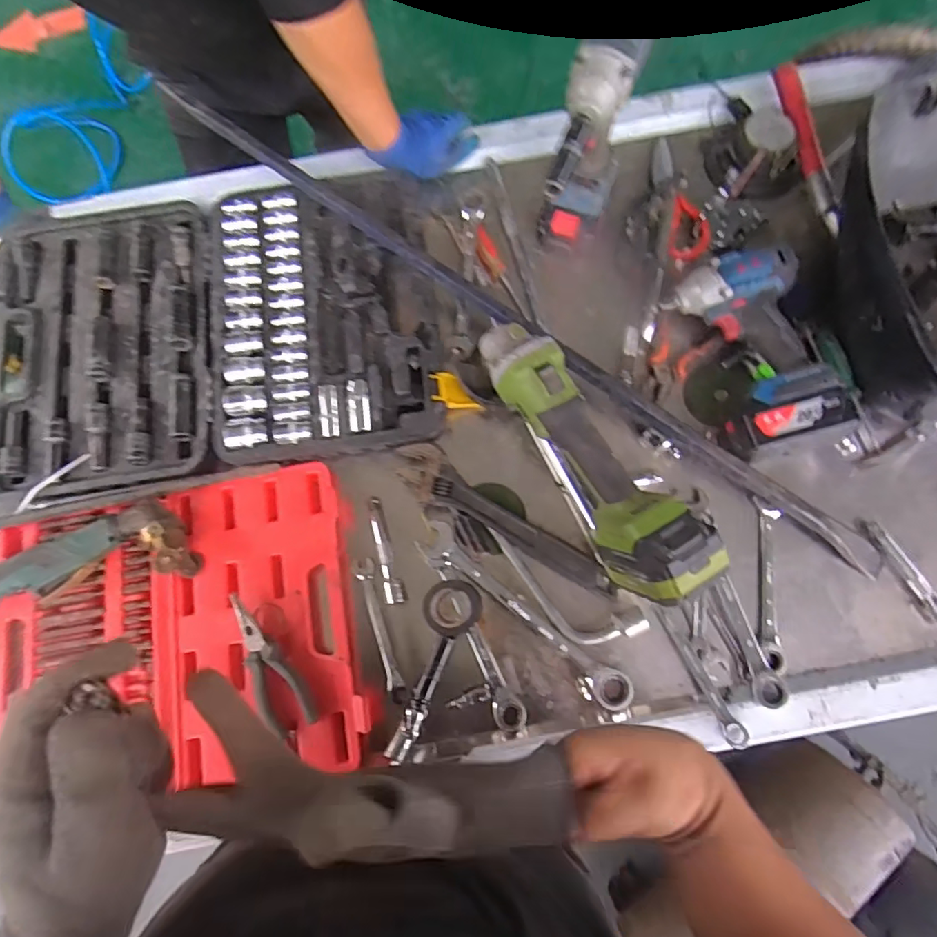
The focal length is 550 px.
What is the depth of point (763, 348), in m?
0.542
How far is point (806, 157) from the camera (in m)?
0.600
